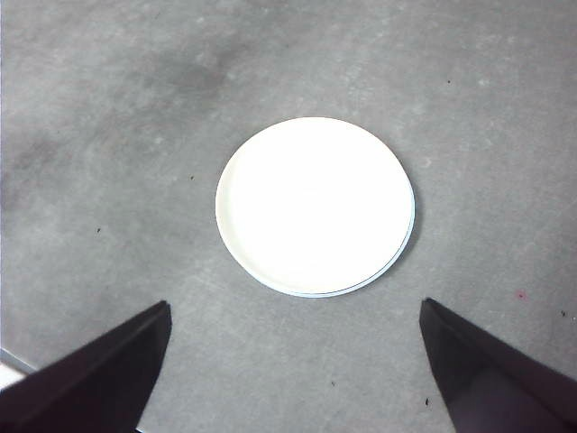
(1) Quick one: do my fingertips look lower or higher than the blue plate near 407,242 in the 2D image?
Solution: lower
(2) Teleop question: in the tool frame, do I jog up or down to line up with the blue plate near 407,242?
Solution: down
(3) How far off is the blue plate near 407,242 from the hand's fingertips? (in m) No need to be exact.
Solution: 0.32
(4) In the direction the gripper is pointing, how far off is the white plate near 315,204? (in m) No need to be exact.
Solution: 0.32
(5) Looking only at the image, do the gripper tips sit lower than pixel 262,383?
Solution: no
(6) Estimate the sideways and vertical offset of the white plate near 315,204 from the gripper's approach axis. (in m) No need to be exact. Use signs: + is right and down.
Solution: 0.02, 0.08
